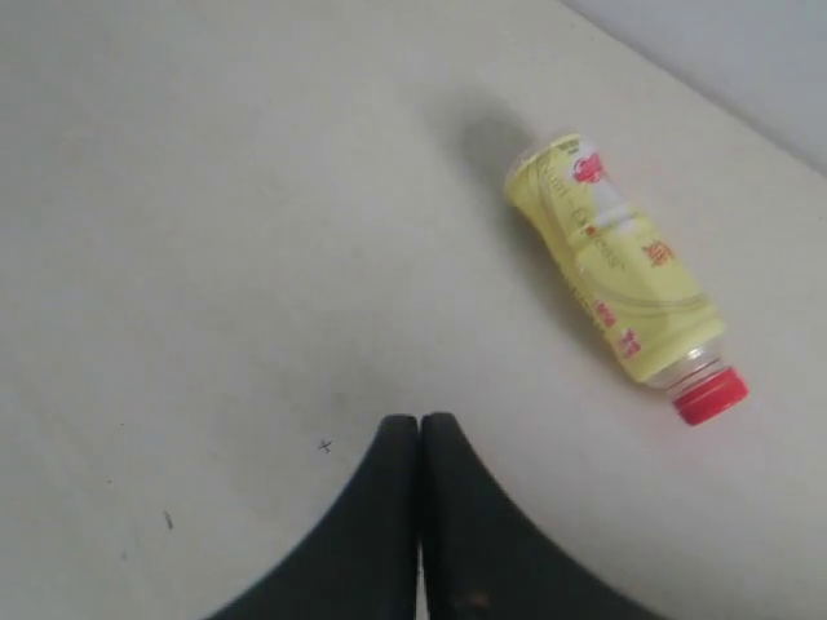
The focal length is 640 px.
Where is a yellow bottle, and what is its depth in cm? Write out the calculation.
Pixel: (619, 279)
Edge pixels: (541, 147), (720, 413)
Size in pixels = sqrt((720 - 541)^2 + (413 - 147)^2) = 321 px
Physical size: about 19.7 cm
Depth = focal length * physical size / size in pixels = 640 * 19.7 / 321 = 39.3 cm
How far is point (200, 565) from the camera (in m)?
0.398
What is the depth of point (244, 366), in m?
0.443
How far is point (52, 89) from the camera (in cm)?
53.6
